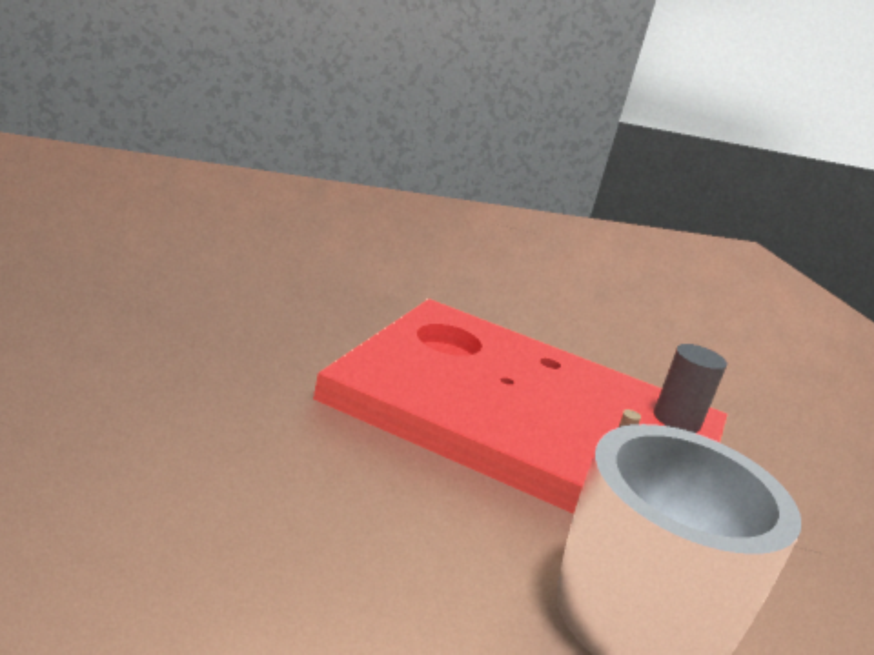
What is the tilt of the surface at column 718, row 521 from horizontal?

88°

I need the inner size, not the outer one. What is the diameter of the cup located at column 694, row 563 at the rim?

0.04 metres

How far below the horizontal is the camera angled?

25°

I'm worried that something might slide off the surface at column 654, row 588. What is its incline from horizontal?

88°

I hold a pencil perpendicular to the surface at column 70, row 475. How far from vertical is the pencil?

0°

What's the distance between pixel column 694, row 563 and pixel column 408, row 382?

0.12 metres

